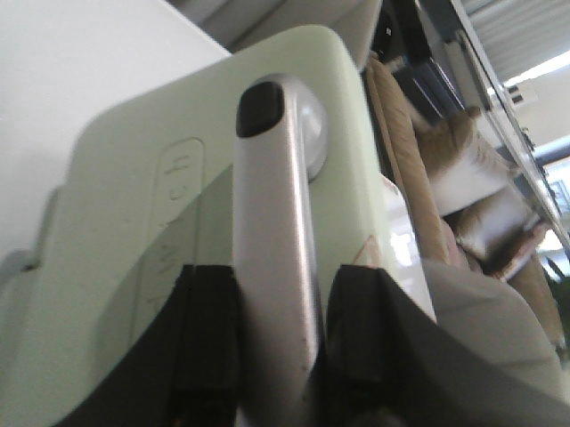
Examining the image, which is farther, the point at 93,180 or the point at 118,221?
the point at 93,180

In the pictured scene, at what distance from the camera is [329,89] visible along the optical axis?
6.01 inches

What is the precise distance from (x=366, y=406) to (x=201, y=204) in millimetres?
99

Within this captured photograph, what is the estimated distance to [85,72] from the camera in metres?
0.392

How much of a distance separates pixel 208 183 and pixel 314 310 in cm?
8.2

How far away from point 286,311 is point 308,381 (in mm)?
15

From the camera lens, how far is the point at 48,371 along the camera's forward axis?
0.559ft

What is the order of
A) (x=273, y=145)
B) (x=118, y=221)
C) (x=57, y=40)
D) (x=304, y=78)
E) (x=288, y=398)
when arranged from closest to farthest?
(x=288, y=398)
(x=273, y=145)
(x=304, y=78)
(x=118, y=221)
(x=57, y=40)

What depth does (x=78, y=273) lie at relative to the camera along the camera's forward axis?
18.2 cm

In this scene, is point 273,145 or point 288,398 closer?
point 288,398

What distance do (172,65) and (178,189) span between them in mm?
369

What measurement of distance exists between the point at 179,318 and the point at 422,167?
1.563 m

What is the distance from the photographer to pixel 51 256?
0.197m

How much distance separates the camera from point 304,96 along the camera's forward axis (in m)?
0.127

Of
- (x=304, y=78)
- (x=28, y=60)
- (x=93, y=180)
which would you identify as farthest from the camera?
(x=28, y=60)

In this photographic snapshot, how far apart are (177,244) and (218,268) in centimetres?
5.8

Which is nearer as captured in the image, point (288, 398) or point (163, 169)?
point (288, 398)

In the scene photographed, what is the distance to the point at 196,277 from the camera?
4.04 inches

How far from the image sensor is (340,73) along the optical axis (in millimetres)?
155

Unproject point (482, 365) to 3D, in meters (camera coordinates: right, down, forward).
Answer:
(0.033, 0.029, 0.075)

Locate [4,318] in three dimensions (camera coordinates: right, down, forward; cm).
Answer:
(-15.6, 6.9, 24.5)

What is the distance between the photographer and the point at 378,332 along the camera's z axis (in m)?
0.089

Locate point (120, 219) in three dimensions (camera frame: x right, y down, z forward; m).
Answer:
(-0.068, 0.011, 0.182)
